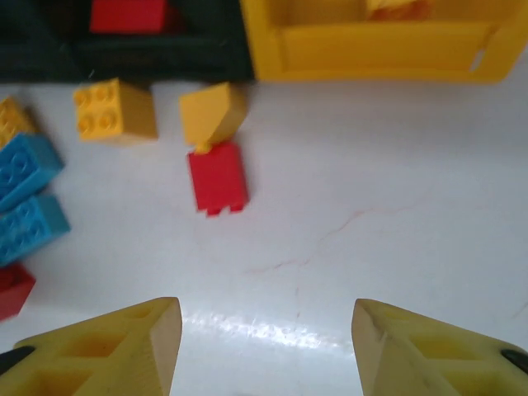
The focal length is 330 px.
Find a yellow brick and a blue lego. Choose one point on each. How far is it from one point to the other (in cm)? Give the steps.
Yellow brick: at (116, 115), depth ≈ 19.1 cm
Blue lego: at (37, 222), depth ≈ 23.1 cm
Difference across the image ≈ 10.1 cm
Depth difference = 23.1 − 19.1 = 4.0 cm
Distance = √(difference across the image² + depth difference²) = √(10.1² + 4.0²) = 10.9 cm
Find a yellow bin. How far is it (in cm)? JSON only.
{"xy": [472, 40], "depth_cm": 14.1}
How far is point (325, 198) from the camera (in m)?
0.20
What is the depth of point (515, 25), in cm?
13.1
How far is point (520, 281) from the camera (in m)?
0.18
